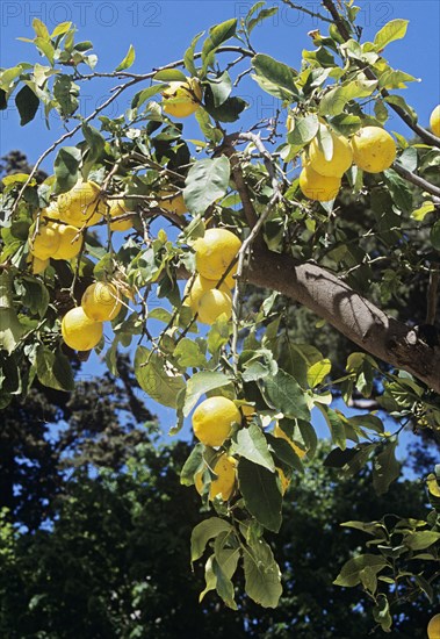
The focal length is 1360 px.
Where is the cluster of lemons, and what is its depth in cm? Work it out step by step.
Location: (216, 436)
Edges: (215, 396), (233, 493)
Span in pixels = sqrt((233 - 215)**2 + (493 - 396)**2) = 99 px
Physical span ~ 12.5 cm
Distance from the camera = focal length * physical span / span in pixels = 1360 * 12.5 / 99 = 171.7 cm
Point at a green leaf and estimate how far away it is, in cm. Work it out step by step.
Location: (260, 494)
Edges: (245, 459), (276, 531)
Span in pixels = sqrt((276 - 245)**2 + (531 - 459)**2) = 78 px
Physical span ~ 10.0 cm
Distance from the camera = focal length * physical span / span in pixels = 1360 * 10.0 / 78 = 174.4 cm
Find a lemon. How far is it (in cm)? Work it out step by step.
Location: (216, 253)
Edges: (207, 278), (225, 229)
Span in pixels = sqrt((225 - 207)**2 + (278 - 229)**2) = 52 px
Physical span ~ 7.8 cm
Distance from the camera = focal length * physical span / span in pixels = 1360 * 7.8 / 52 = 204.0 cm
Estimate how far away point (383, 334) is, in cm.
224.0
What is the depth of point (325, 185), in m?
2.025
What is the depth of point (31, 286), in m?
2.366
